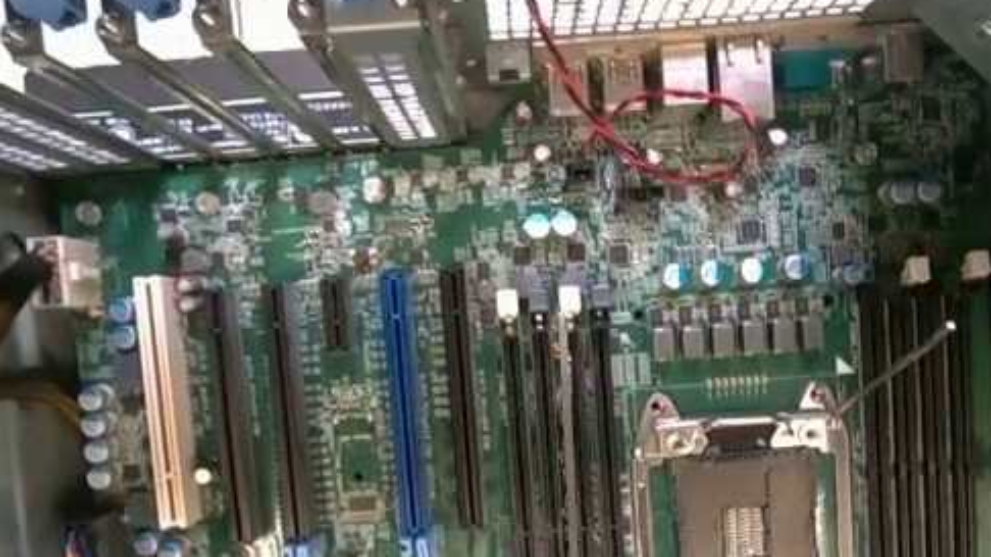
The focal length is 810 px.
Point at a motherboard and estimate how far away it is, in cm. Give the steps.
Pixel: (400, 388)
Endpoints: (83, 421), (990, 385)
Apparent span = sqrt((990 - 83)^2 + (421 - 385)^2) = 908 px
True span ≈ 31.9 cm
Distance = focal length * true span / apparent span = 810 * 31.9 / 908 = 28.5 cm
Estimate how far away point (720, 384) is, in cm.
28.3
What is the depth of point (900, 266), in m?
0.277
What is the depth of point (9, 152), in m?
0.240
